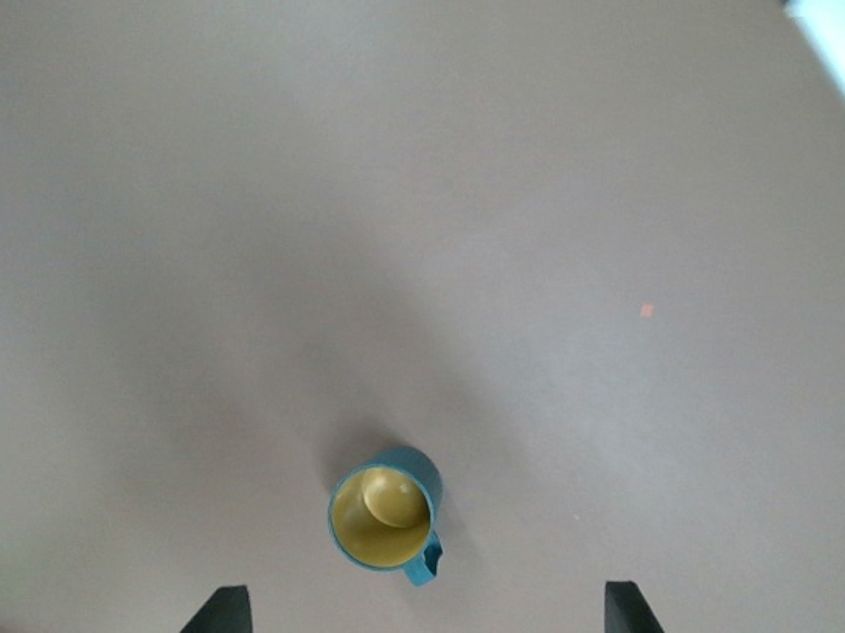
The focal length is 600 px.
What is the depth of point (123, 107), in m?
0.550
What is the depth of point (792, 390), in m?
0.518
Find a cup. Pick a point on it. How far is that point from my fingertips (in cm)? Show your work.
Where the fingertips would meet: pixel (428, 593), depth ≈ 16.4 cm
Cup: pixel (382, 505), depth ≈ 53.5 cm
Forward = object depth − fingertip depth = 53.5 − 16.4 = 37.1 cm
Right of the fingertips ≈ -6.5 cm
Down from the fingertips ≈ 5.6 cm
Total distance = √(forward² + right² + down²) = √(37.1² + (-6.5)² + 5.6²) = 38.1 cm
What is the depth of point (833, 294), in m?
0.512
